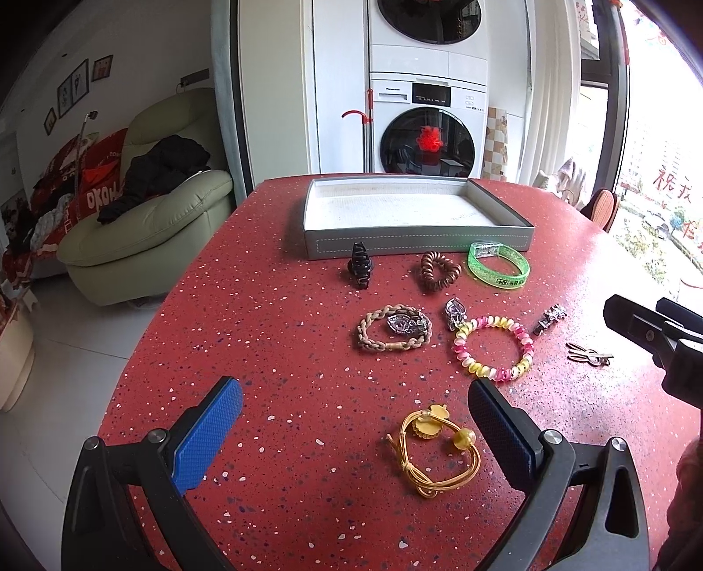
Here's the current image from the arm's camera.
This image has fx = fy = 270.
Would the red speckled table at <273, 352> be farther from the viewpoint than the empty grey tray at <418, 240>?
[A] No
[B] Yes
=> A
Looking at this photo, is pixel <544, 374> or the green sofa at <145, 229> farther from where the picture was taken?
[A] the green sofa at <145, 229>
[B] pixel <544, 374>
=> A
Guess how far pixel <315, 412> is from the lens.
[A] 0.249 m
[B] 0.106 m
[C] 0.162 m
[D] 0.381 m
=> C
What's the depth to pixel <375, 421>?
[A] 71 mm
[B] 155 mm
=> B
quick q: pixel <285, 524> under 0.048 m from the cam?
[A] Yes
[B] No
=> B
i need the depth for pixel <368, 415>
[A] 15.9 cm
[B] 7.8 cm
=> A
